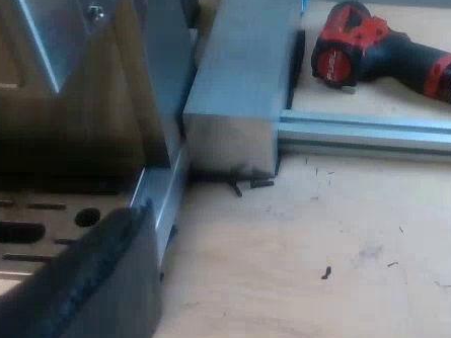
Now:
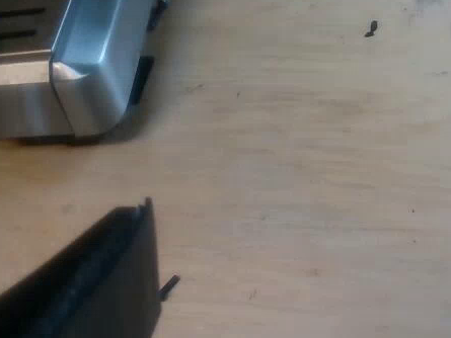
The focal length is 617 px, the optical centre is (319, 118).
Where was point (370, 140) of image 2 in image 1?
out of view
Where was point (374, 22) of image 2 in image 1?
[329, 268]
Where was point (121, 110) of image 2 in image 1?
hidden
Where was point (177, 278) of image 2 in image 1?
out of view
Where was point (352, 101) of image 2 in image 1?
[307, 332]
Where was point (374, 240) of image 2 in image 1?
out of view
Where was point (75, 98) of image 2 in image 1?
hidden
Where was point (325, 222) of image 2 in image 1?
out of view
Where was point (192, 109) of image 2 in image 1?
[188, 322]
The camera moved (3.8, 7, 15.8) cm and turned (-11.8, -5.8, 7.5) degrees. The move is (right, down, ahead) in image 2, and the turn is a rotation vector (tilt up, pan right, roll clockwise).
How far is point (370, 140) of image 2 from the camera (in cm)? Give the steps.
Same point in image 1: out of view, so can't triangulate
Depth by eye ≈ 32.6 cm
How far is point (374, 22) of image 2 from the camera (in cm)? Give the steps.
Same point in image 1: (329, 268)
Lens distortion: small
With the camera's turn undone = (329, 268) rotated by (11.8, 5.8, -7.5) degrees = (402, 132)
Parallax in y = 132 - 22 = 110 px
Pixels from centre = 132 - 118 = 14 px
Depth = (focal length · move down - pixels from centre · move ahead) / parallax = (617 · 7 - 14 · 15.8) / 110 = (4319 - 221.2) / 110 = 4097.8 / 110 = 37.3 cm
